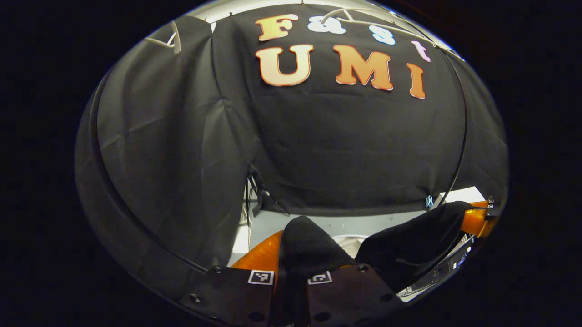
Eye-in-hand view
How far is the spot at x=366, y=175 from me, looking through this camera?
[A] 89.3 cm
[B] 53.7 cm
[A] 89.3 cm
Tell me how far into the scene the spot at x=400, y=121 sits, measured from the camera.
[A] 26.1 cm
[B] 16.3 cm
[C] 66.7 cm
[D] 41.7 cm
[C] 66.7 cm
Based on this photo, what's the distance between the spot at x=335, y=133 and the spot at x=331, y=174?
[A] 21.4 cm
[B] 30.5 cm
[B] 30.5 cm
